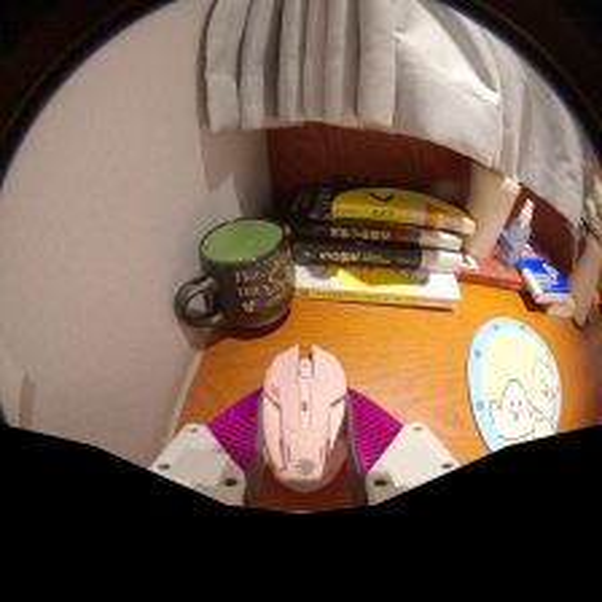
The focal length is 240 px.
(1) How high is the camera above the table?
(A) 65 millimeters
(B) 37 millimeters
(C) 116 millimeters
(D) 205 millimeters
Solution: (D) 205 millimeters
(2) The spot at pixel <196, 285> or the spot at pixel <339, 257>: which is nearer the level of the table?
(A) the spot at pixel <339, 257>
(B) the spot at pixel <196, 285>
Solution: (A) the spot at pixel <339, 257>
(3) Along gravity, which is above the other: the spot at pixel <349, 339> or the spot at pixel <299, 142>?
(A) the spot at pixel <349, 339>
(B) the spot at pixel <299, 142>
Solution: (B) the spot at pixel <299, 142>
